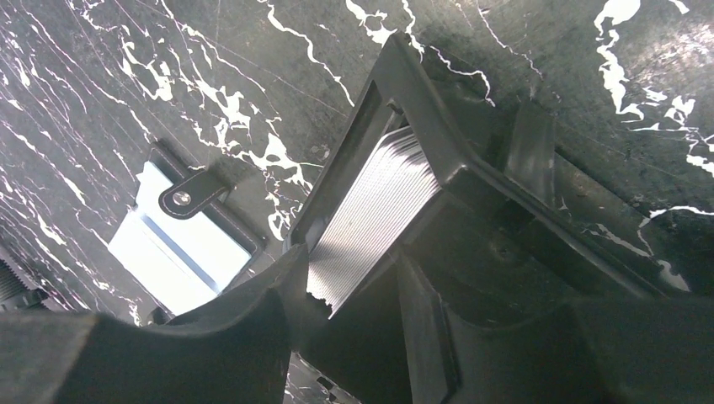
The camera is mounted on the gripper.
### Is pixel [410, 192] in front of pixel [446, 297], as seen from the camera?
1: No
2: Yes
1

### So how far away from us is pixel [396, 292] in this picture?
1: 14.9 centimeters
2: 7.2 centimeters
3: 3.5 centimeters
4: 1.7 centimeters
1

### What is the depth value of pixel [391, 124]?
1: 4.7 centimeters
2: 17.3 centimeters
3: 11.2 centimeters
4: 7.3 centimeters
3

### Depth check: is pixel [504, 379] in front of pixel [194, 81] from the camera's point of view?
1: Yes
2: No
1

### Pixel [75, 257] is how far from the camera?
1: 20.9 centimeters
2: 41.4 centimeters
2

